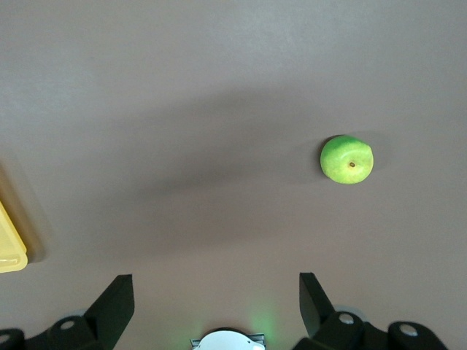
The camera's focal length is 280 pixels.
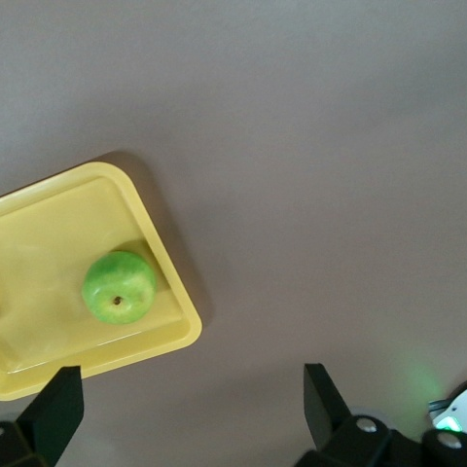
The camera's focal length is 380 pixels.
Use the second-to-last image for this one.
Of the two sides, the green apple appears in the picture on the right.
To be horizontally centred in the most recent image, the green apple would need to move right.
